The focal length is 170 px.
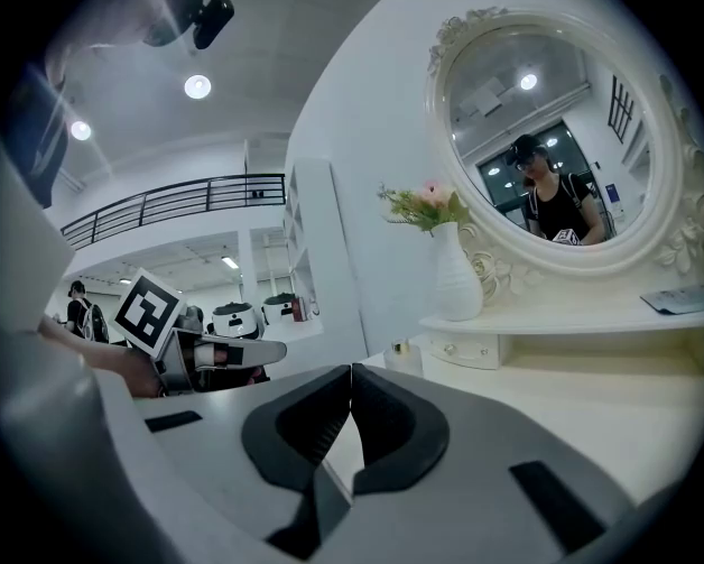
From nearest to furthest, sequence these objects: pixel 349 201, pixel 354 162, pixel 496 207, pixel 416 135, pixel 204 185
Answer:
pixel 496 207 < pixel 416 135 < pixel 354 162 < pixel 349 201 < pixel 204 185

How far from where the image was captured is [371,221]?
0.758 meters

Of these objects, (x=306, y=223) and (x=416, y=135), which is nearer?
(x=416, y=135)

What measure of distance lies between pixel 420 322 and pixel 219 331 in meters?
2.189

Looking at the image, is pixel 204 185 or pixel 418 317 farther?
pixel 204 185

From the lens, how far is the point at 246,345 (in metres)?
0.150

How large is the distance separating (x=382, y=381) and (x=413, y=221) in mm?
358

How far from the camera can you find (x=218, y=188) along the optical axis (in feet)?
8.439

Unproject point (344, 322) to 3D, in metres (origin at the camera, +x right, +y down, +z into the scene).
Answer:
(-0.042, 0.235, 0.971)

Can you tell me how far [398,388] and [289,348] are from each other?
89.5cm

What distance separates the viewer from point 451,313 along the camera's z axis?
12.32 inches

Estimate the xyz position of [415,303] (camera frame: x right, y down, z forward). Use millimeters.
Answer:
(235, 79, 605)

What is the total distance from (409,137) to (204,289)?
18.486ft

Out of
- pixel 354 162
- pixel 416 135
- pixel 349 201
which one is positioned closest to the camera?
pixel 416 135

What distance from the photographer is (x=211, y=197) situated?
8.220 ft

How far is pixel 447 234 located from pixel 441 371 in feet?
0.910

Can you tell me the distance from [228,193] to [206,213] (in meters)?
0.604

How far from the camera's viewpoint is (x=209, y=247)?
9.510 ft

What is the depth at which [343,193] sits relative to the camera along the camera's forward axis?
95.0cm

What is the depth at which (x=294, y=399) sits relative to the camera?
6.5 cm

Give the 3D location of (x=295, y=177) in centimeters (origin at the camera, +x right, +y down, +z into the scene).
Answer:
(-36.4, -67.0, 95.8)

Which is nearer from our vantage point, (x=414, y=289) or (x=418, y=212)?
(x=418, y=212)

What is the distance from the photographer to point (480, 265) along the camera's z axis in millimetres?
320
